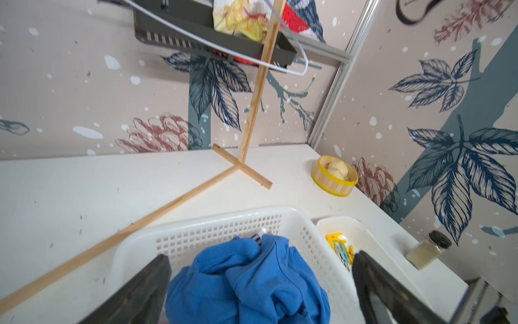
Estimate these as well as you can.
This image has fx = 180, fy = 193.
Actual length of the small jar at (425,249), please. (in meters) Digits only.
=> 0.112
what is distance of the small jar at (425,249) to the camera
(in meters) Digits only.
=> 0.482
